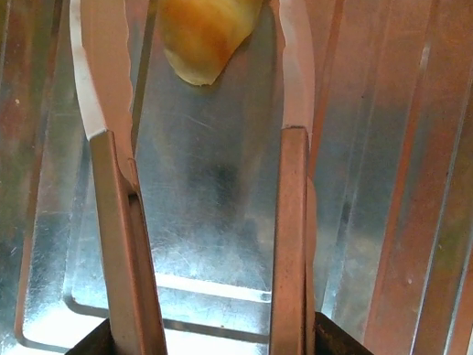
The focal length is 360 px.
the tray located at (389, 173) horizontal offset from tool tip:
Right 8.5 cm
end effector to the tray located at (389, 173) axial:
8.9 cm
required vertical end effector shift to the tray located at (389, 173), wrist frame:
Up 1.2 cm
